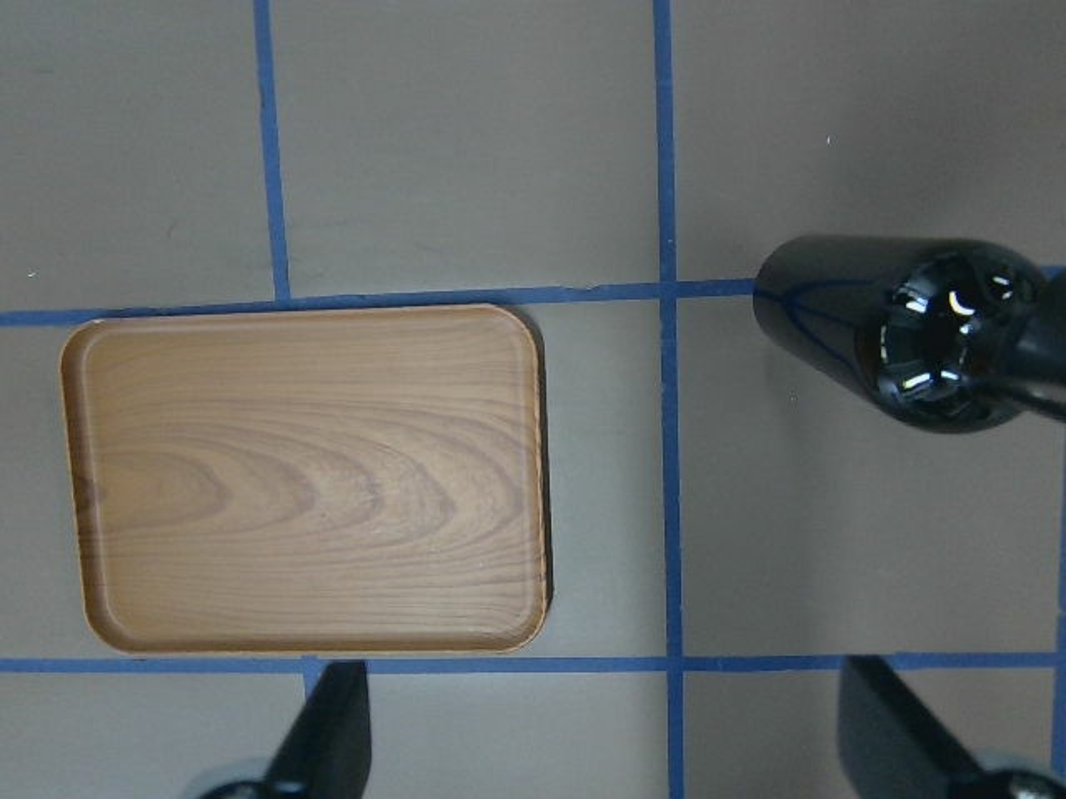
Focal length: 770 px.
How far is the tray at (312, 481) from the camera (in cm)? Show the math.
Real span ≈ 31.2 cm
Edge pixels: (74, 493), (542, 476)
Span in pixels = √((542 − 74)² + (493 − 476)²) = 468 px
Distance from the camera = focal length × real span ÷ span in pixels = 770 × 31.2 ÷ 468 = 51.3 cm
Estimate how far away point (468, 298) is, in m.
0.484
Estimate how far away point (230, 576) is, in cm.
51.5
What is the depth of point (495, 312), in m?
0.480
